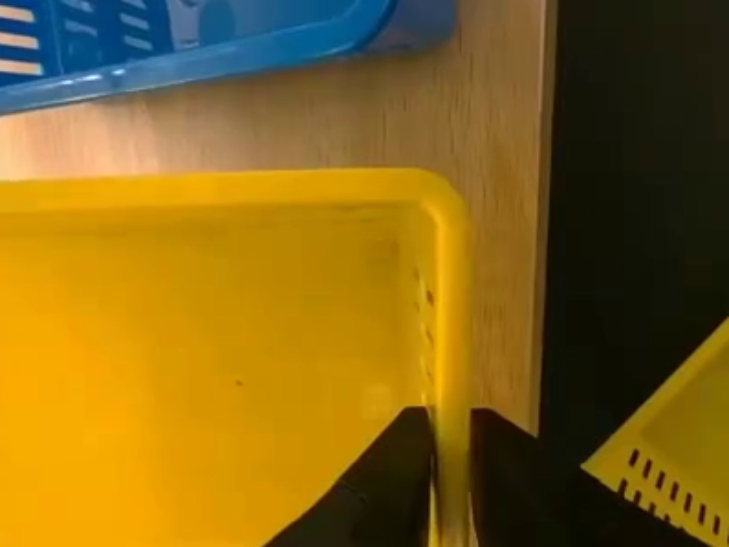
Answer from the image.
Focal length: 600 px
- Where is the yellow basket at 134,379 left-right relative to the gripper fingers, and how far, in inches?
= 3.3 to the left
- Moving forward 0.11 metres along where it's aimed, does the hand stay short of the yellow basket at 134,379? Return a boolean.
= False
